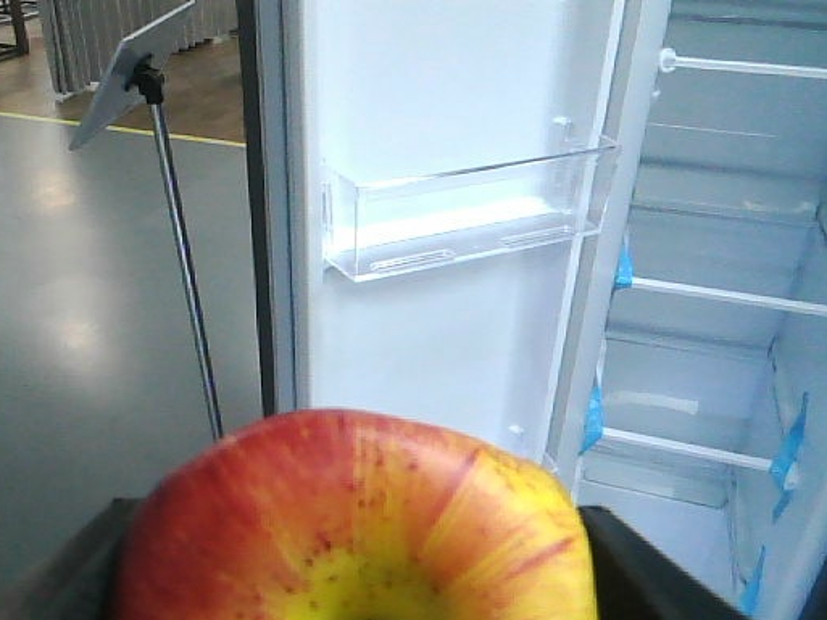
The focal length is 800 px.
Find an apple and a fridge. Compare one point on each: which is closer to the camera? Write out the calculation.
Apple: at (357, 591), depth ≈ 9.5 cm
Fridge: at (568, 232), depth ≈ 77.9 cm
Compare the depths: 9.5 < 77.9
Answer: apple
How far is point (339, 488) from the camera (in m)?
0.096
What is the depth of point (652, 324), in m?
1.485
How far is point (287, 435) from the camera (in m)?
0.101
